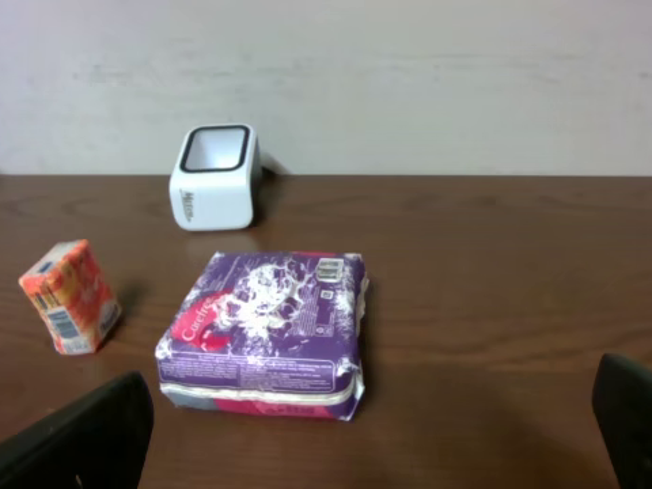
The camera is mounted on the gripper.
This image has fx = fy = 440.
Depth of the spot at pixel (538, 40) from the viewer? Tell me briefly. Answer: I'd estimate 48.0 cm.
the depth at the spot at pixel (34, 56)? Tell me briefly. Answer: 59.0 cm, roughly.
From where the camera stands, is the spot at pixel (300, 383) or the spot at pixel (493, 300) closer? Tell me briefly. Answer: The spot at pixel (300, 383) is in front.
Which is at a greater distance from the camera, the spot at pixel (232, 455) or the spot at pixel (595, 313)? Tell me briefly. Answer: The spot at pixel (595, 313), I'd say.
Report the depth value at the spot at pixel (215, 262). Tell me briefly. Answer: Close to 34.5 cm.
